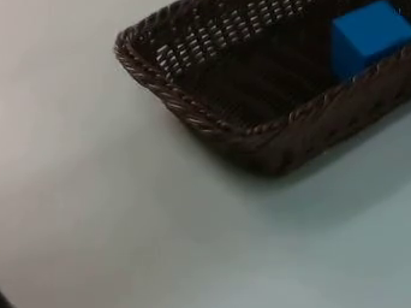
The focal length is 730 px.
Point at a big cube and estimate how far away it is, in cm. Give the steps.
Position in the image: (371, 36)
Opposite edges: (330, 57), (399, 14)
Apparent size = √((399 - 330)² + (57 - 14)²) = 81 px
Actual size ≈ 6.4 cm
Distance from the camera = focal length × actual size / apparent size = 730 × 6.4 / 81 = 57.7 cm
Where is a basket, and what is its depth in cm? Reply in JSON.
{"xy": [217, 120], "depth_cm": 50.1}
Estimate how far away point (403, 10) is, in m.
0.677
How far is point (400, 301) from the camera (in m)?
0.477
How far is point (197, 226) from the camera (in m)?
0.532
